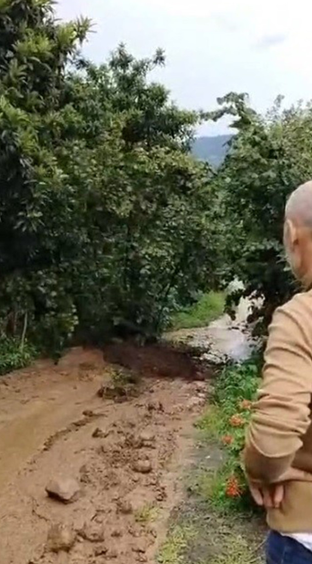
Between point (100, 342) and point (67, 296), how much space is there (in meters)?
1.14

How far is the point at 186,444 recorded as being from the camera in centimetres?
620

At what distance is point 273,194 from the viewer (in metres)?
8.48

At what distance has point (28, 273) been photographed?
873 centimetres

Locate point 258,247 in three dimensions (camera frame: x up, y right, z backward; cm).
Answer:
(38, 113, -852)

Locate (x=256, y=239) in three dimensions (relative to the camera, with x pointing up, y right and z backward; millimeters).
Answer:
(485, 1139, -8734)

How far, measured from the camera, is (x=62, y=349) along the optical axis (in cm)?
899

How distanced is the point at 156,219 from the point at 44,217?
5.54ft

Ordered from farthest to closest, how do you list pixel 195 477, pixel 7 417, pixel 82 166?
pixel 82 166 > pixel 7 417 > pixel 195 477

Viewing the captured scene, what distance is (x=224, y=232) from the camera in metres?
9.32

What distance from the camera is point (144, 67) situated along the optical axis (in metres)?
11.7

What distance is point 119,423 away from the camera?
663 centimetres

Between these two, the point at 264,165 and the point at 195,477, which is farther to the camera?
the point at 264,165

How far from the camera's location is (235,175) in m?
8.86

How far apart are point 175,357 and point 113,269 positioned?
4.69 feet

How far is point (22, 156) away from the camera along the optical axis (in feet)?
25.2

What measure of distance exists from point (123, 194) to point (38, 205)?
125 cm

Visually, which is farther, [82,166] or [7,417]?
[82,166]

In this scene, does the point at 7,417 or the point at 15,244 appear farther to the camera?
the point at 15,244

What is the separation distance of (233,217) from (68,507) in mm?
5088

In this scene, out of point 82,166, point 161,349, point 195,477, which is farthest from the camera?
point 161,349

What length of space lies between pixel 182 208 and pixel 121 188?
3.31 feet

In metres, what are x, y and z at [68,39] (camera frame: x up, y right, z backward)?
(2.67, -0.96, -8.50)
